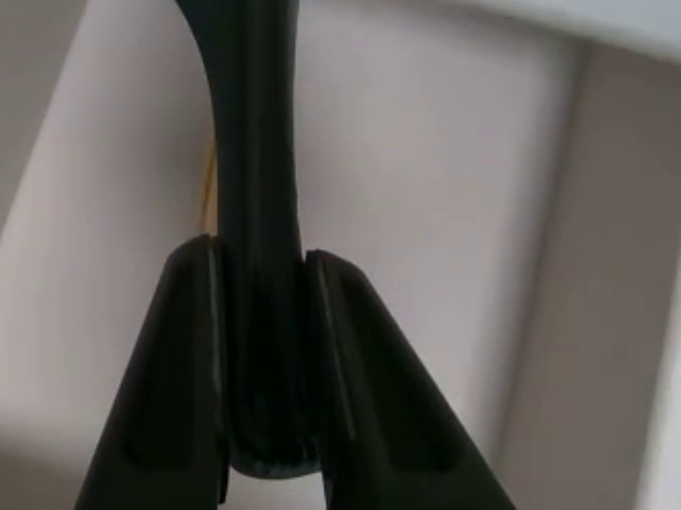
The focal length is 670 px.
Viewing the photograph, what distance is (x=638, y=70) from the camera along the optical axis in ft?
1.33

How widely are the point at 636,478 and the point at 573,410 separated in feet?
0.21

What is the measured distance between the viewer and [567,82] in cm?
49.9

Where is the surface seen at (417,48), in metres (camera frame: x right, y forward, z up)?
(0.050, 0.482, 0.141)

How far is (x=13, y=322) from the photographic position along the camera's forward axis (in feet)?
1.26

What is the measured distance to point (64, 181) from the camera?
0.41 meters

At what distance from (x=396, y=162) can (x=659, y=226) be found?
0.17m

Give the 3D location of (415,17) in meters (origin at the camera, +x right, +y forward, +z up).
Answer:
(0.049, 0.485, 0.163)

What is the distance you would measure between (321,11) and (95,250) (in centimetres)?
22.7

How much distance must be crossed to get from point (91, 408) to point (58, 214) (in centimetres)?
12.4

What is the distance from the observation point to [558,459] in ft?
1.17

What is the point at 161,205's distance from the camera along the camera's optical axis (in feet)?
1.38

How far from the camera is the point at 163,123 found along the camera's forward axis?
42.9 cm

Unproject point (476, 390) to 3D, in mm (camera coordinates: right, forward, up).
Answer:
(83, 437, -85)

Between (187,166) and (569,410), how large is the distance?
0.860 ft

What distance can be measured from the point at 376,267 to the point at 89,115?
0.21 meters

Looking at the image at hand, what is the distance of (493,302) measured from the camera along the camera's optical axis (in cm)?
45.2

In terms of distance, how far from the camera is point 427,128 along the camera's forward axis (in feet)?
1.55
